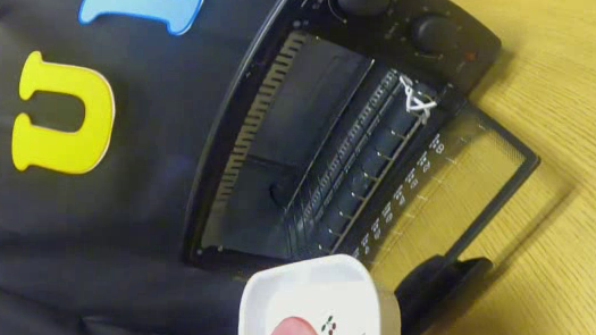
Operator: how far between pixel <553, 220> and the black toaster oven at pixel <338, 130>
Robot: 0.305 metres
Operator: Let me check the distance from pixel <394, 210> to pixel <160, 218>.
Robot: 0.733 metres
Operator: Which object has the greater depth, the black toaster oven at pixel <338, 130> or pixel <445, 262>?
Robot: the black toaster oven at pixel <338, 130>
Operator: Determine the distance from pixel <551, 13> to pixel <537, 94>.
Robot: 0.107 metres
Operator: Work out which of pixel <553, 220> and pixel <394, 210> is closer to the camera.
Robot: pixel <553, 220>
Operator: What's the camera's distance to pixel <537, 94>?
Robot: 0.236 metres
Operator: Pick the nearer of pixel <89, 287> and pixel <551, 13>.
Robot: pixel <551, 13>
